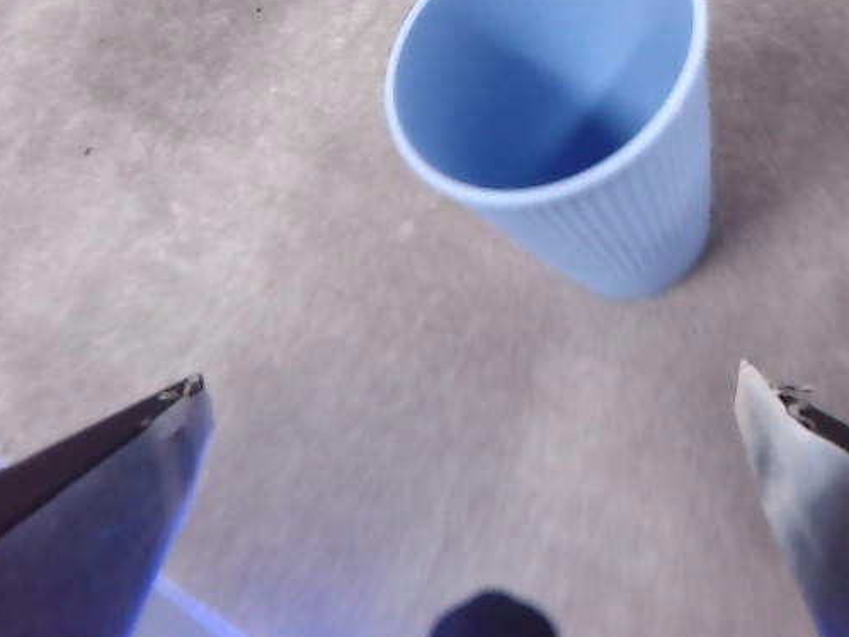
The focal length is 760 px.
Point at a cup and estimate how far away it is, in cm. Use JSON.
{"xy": [548, 103], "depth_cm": 24.6}
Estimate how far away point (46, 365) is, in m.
0.361
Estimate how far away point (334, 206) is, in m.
0.330
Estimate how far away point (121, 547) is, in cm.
10.2
